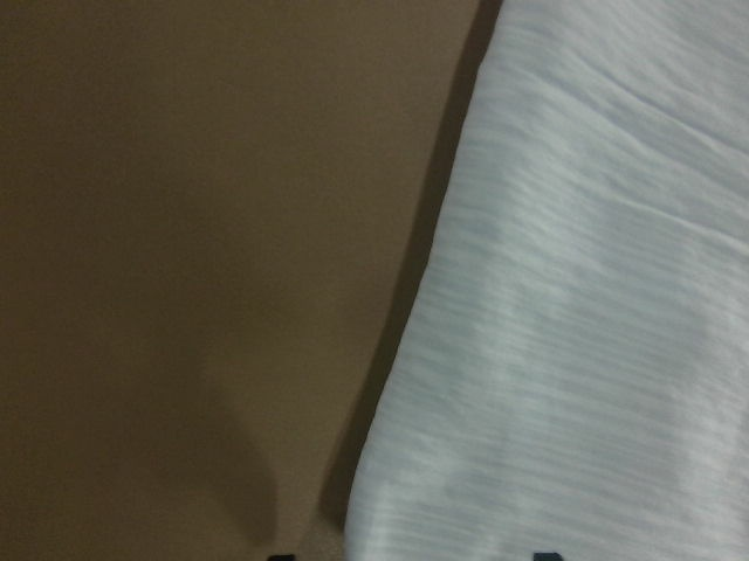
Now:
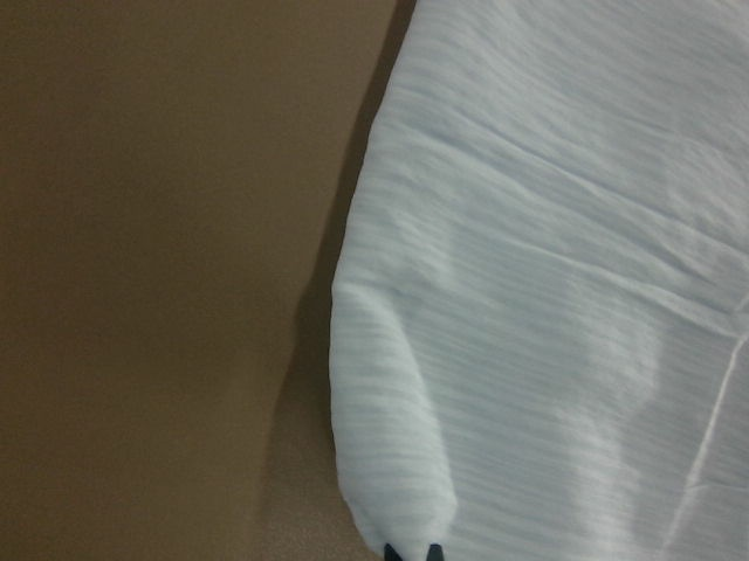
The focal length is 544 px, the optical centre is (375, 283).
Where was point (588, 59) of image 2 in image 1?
out of view
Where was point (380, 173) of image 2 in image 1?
[491, 123]
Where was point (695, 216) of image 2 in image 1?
out of view
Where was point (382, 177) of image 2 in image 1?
[492, 127]
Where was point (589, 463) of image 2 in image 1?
[702, 446]
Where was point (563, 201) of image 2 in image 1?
[681, 157]
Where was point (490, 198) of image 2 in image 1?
[605, 152]
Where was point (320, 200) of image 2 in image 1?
[421, 154]
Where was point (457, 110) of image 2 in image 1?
[571, 52]
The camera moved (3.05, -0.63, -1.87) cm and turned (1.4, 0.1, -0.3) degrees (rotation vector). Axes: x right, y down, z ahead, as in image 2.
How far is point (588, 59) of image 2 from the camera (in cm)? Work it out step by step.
Match in image 1: out of view, so can't triangulate
Depth by eye ~ 19.1 cm
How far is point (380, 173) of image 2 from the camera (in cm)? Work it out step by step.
Match in image 1: (491, 123)
Lens distortion: small
Corrected for the turn = (491, 123) rotated by (-1.4, -0.1, 0.3) degrees = (490, 138)
Parallax in x = 490 - 380 = 110 px
Pixels from centre = 490 - 375 = 115 px
Depth = (focal length * move right - pixels from centre * move ahead) / parallax = (544 * 3.05 - 115 * (-1.87)) / 110 = (1659.2 - (-215.05)) / 110 = 1874.25 / 110 = 17.0 cm
